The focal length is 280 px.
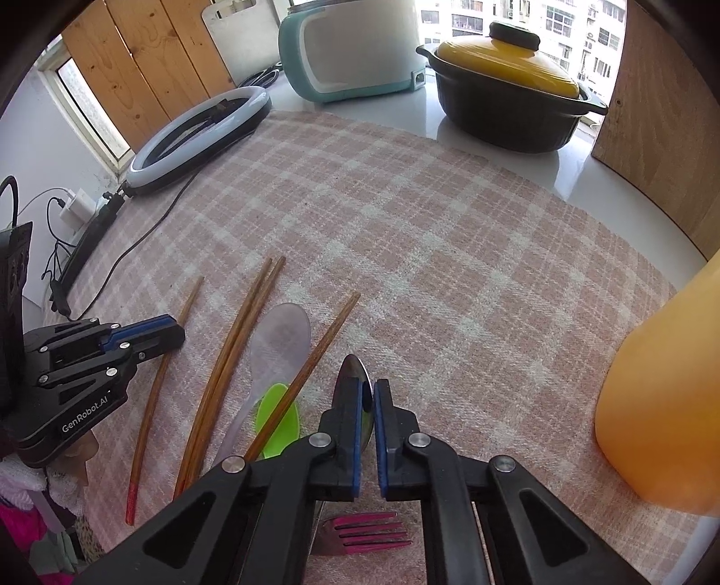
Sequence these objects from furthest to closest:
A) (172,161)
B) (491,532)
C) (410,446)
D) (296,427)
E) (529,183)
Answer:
1. (172,161)
2. (529,183)
3. (296,427)
4. (410,446)
5. (491,532)

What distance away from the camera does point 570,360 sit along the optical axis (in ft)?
0.41

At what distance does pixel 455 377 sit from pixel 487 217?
0.11 metres

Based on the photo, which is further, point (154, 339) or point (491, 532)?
point (154, 339)

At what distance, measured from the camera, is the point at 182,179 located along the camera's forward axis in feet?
0.86

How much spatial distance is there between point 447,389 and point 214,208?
0.802ft

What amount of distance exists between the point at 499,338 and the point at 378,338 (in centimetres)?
6.8

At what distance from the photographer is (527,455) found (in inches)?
4.39

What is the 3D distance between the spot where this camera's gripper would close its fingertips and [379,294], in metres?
0.06

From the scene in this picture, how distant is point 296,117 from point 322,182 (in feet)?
0.51

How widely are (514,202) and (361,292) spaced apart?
0.14 metres

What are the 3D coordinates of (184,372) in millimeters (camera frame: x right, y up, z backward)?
(-122, -41, -159)

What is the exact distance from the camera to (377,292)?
6.32 inches

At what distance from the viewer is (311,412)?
0.14m

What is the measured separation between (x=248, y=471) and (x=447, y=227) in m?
0.17

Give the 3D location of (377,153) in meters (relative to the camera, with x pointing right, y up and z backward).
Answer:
(0.013, 0.140, -0.214)

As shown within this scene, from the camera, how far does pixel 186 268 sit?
0.20 meters

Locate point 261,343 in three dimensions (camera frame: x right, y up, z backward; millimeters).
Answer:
(-58, -17, -152)

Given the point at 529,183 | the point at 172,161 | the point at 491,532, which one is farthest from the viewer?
the point at 172,161

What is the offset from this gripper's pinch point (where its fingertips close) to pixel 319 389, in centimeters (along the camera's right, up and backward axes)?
(-2.4, -0.4, -1.4)

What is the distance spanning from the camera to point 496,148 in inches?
8.08

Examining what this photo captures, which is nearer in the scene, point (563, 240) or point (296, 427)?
point (296, 427)

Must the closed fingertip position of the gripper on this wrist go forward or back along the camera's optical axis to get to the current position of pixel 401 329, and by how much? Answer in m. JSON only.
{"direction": "forward", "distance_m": 0.020}

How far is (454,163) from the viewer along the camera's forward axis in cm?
19.7

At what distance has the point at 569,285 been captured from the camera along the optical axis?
0.14 metres

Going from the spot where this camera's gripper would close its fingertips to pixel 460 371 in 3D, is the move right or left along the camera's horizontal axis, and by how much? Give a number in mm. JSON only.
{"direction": "right", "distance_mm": 50}

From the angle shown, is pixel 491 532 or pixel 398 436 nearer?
pixel 491 532
